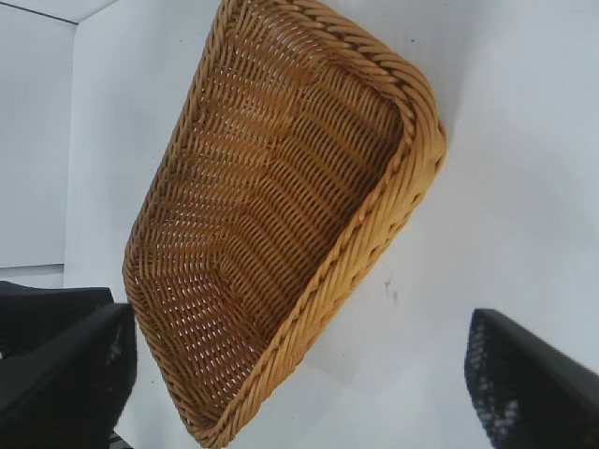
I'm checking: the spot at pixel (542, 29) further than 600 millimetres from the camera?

No

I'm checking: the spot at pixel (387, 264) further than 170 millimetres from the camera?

Yes

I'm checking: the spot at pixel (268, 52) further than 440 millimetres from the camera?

No

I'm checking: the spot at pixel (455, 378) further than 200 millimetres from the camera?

Yes

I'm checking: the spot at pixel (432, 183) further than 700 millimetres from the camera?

No

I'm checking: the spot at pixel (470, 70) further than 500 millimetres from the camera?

No

